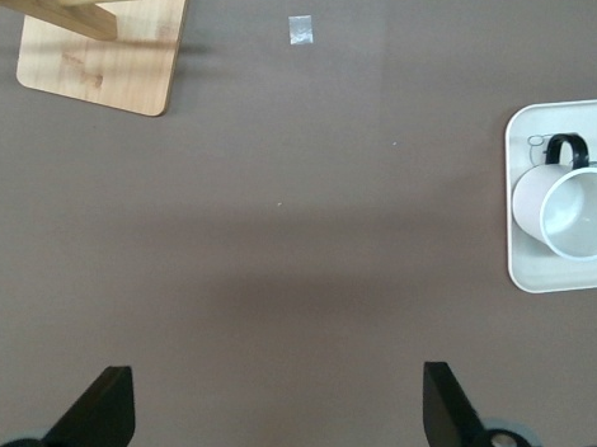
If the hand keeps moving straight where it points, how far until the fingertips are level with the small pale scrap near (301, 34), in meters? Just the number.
0.386
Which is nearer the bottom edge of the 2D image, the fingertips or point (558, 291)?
the fingertips
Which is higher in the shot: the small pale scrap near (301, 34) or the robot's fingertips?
the small pale scrap near (301, 34)
